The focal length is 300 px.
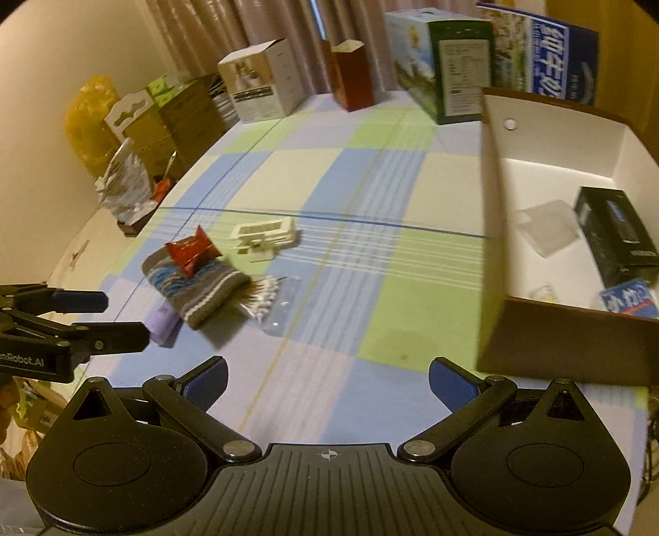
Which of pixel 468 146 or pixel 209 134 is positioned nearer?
pixel 468 146

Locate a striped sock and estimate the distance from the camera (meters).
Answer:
(202, 289), 0.317 meters

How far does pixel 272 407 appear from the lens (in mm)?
266

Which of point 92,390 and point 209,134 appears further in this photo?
point 209,134

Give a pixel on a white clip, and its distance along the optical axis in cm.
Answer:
(266, 235), 37.2 cm

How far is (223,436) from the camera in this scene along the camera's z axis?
6.1 centimetres

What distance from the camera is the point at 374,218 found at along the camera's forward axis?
1.249 ft

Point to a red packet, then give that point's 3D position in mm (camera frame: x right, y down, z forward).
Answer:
(190, 252), at (-158, -39, 333)

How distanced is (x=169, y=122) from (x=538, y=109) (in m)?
1.255

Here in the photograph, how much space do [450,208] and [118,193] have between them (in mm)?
1244

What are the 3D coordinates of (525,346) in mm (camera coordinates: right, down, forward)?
(137, 42, 180)

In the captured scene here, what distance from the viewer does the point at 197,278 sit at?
0.331m

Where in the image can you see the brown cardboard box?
(494, 231)

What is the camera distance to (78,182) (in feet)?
4.041

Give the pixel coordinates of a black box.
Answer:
(618, 241)

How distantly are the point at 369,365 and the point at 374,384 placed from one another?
0.062ft

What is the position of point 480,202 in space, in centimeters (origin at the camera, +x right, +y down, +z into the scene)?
(19.6, -10.8, 35.3)

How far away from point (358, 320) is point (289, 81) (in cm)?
62.0

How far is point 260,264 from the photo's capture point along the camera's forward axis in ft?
1.255

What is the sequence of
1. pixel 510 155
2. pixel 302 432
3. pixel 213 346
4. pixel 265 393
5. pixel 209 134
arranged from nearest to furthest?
pixel 302 432 < pixel 265 393 < pixel 213 346 < pixel 510 155 < pixel 209 134

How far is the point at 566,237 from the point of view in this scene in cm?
28.5

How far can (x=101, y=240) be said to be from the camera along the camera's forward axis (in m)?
1.157
